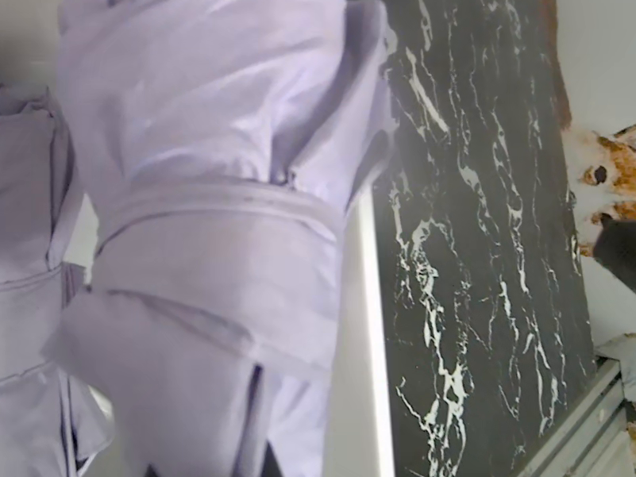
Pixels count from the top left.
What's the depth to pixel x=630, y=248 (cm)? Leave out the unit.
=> 22.5
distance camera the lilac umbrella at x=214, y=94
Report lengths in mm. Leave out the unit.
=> 89
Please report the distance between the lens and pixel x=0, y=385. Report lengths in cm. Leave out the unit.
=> 15.8
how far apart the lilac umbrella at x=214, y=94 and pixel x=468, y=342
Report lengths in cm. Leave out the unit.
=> 40.0
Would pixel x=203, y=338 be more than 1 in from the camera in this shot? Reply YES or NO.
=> YES
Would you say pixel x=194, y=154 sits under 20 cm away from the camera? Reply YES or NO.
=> YES
